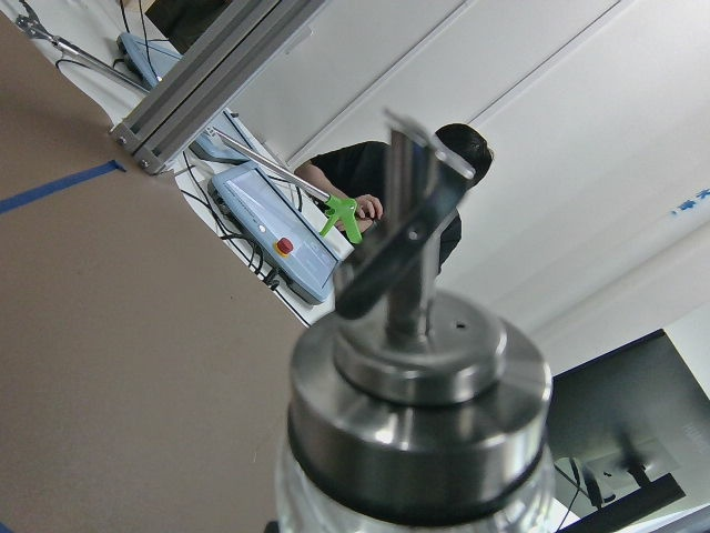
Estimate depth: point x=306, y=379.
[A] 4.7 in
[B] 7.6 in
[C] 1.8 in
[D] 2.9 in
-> [B] 7.6 in
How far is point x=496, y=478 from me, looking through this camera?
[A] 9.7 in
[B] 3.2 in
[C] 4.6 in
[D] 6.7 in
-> [D] 6.7 in
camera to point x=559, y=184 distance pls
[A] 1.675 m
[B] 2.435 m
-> [B] 2.435 m
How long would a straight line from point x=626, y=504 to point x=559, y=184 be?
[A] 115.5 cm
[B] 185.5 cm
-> [B] 185.5 cm
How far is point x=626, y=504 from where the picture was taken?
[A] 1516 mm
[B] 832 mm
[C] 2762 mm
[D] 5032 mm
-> [B] 832 mm
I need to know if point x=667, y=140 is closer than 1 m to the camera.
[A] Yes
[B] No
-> [B] No
